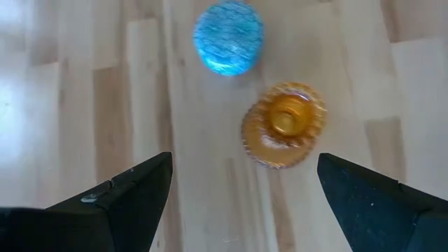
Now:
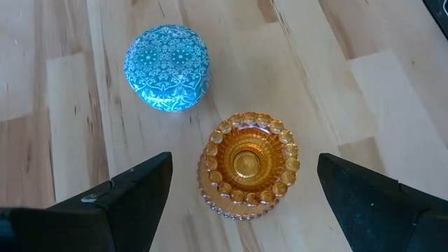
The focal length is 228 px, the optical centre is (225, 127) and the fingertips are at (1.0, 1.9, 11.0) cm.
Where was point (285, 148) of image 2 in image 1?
[317, 111]
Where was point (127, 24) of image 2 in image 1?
out of view
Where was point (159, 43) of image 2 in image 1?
[225, 17]
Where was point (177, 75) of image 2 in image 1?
[237, 46]
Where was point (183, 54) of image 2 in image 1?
[243, 29]
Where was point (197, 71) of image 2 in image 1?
[253, 44]
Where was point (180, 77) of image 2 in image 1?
[239, 48]
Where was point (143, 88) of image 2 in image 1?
[208, 54]
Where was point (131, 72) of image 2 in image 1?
[200, 40]
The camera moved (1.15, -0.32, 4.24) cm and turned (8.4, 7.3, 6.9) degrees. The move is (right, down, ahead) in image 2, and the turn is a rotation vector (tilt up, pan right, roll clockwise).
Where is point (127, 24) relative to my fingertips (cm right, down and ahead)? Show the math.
In image 1: out of view, so can't triangulate
Depth ≈ 21.7 cm
Right of the camera = (x - centre x) × depth / focal length = (127 - 225) × 21.7 / 228 = -9.3 cm
Down from the camera = (y - centre y) × depth / focal length = (24 - 127) × 21.7 / 228 = -9.8 cm
Offset = (right, down, depth) - fingertips = (-9.3, -9.8, 21.7) - (1.0, 1.9, 11.0) = (-10.3, -11.7, 10.7) cm
Between the fingers? no
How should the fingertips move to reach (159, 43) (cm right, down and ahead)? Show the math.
In image 1: (225, 17)
Lens distortion: small
Corrected for the turn = (225, 17) rotated by (-8.4, -7.3, -6.9) degrees = (186, 57)
Parallax in x = 186 - 159 = 27 px
Pixels from centre = 186 - 225 = -39 px
Depth = (focal length × move right - pixels from centre × move ahead) / parallax = (228 × 1.15 - (-39) × 4.24) / 27 = (262.2 - (-165.36)) / 27 = 427.56 / 27 = 15.8 cm
Right of the camera = (x - centre x) × depth / focal length = (159 - 225) × 15.8 / 228 = -4.6 cm
Down from the camera = (y - centre y) × depth / focal length = (43 - 127) × 15.8 / 228 = -5.8 cm
Offset = (right, down, depth) - fingertips = (-4.6, -5.8, 15.8) - (1.0, 1.9, 11.0) = (-5.6, -7.7, 4.8) cm
Between the fingers? no
